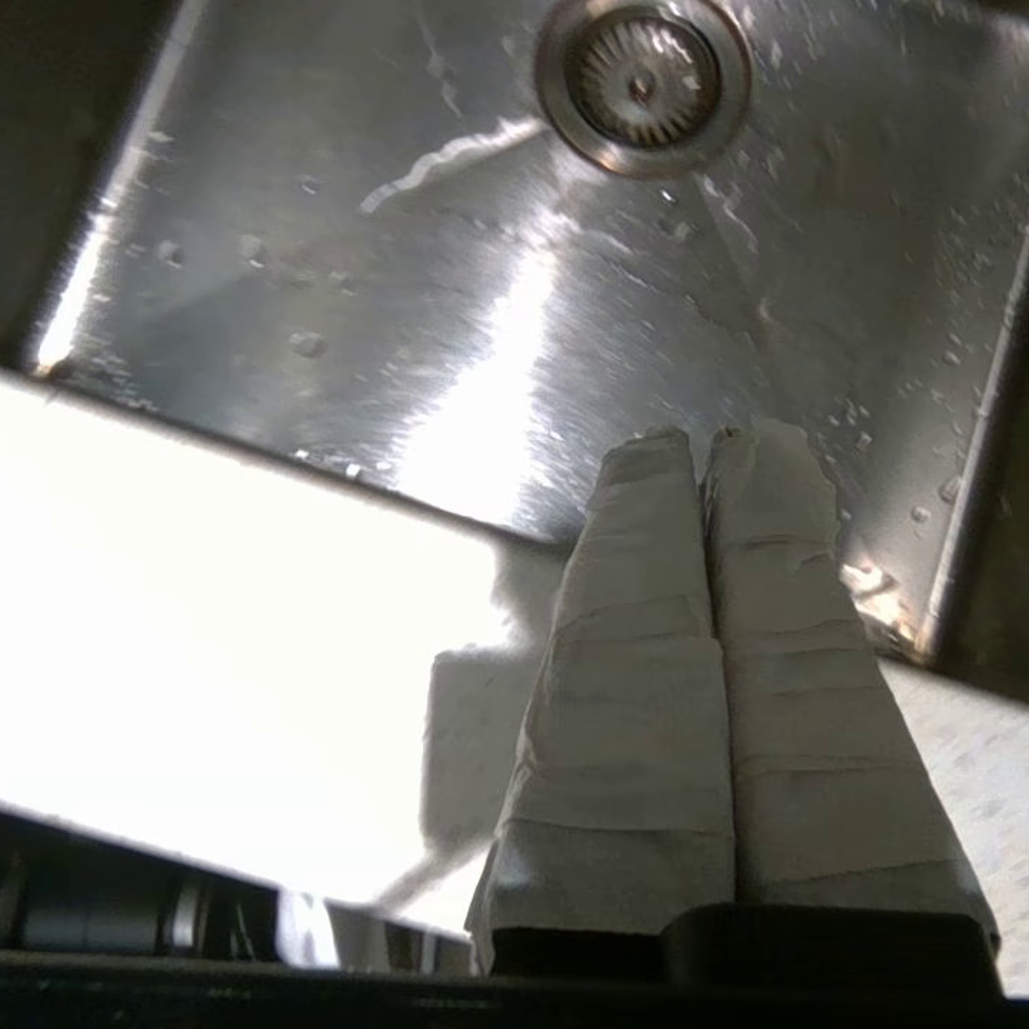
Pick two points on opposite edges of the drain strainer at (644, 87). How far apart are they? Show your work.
True span ~ 11.3 cm
Opposite edges: (539, 87), (746, 87)
Span in pixels = 746 - 539 = 207 px
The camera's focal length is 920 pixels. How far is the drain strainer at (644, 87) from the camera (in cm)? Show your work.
Depth = focal length * true span / span in pixels = 920 * 11.3 / 207 = 50.2 cm
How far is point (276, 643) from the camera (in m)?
0.24
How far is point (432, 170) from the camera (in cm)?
48.4
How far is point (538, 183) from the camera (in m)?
0.49
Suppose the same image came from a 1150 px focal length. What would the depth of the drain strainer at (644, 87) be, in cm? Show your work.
Depth = focal length * true span / span in pixels = 1150 * 11.3 / 207 = 62.8 cm
